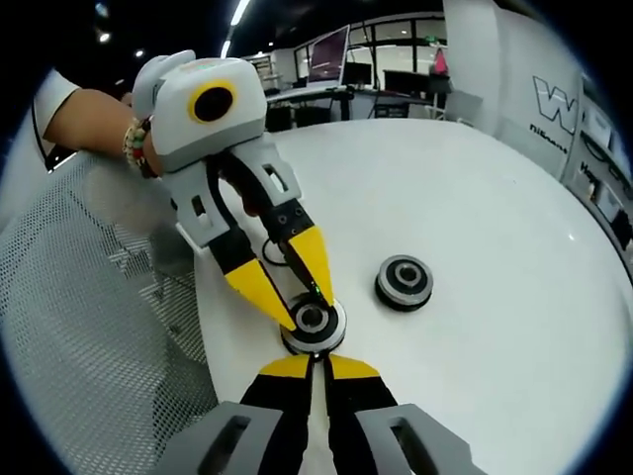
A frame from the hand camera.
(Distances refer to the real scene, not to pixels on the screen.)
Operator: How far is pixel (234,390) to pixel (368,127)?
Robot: About 62.6 centimeters apart.
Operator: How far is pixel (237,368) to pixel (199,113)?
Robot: About 15.5 centimeters apart.
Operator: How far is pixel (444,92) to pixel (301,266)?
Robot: About 255.4 centimeters apart.
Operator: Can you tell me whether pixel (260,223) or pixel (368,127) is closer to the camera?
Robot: Looks like pixel (260,223).
